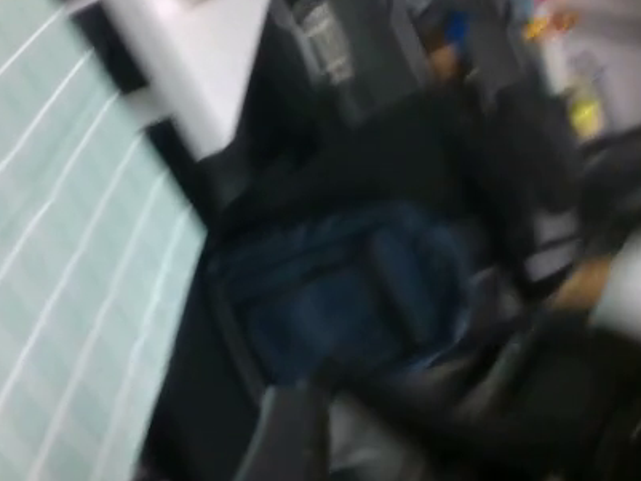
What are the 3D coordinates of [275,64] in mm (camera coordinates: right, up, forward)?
(-104, 412, 2244)

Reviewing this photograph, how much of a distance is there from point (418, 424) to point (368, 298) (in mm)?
1320

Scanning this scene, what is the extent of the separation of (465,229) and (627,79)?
128.5cm

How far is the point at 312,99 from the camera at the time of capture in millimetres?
2365

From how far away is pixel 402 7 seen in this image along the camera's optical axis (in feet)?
7.990

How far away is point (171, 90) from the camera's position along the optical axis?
0.961 meters

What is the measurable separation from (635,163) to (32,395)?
0.336m

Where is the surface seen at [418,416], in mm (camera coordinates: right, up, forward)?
(23, -42, 233)

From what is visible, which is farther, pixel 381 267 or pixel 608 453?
pixel 381 267

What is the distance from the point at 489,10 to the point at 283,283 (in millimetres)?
1190

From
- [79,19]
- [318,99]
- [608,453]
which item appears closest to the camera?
[608,453]

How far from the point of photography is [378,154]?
1.614 metres

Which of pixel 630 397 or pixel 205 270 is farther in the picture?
pixel 205 270

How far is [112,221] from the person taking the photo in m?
0.676

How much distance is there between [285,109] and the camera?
7.132 feet

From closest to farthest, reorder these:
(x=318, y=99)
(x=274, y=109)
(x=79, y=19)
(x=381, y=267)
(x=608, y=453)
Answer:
(x=608, y=453) → (x=79, y=19) → (x=381, y=267) → (x=274, y=109) → (x=318, y=99)

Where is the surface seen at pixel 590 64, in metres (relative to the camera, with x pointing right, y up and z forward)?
(0.727, 0.478, 2.679)

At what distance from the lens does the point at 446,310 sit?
1.546m

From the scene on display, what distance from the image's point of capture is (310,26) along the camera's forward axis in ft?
8.004

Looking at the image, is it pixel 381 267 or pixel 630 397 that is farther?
pixel 381 267

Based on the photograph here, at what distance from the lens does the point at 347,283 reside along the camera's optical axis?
1.555 metres

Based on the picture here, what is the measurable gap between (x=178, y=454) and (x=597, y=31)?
72.85 inches

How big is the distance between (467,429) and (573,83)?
250.3 cm
